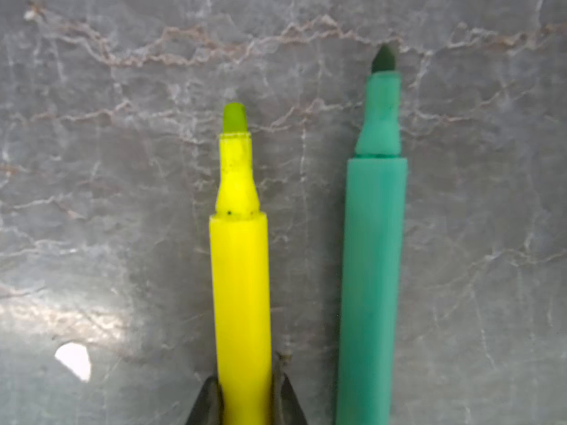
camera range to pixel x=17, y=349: 7.8 centimetres.
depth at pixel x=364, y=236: 8.3 centimetres.
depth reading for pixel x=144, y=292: 8.4 centimetres.
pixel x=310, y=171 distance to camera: 9.0 centimetres.
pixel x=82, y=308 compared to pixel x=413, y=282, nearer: Pixel x=82, y=308.
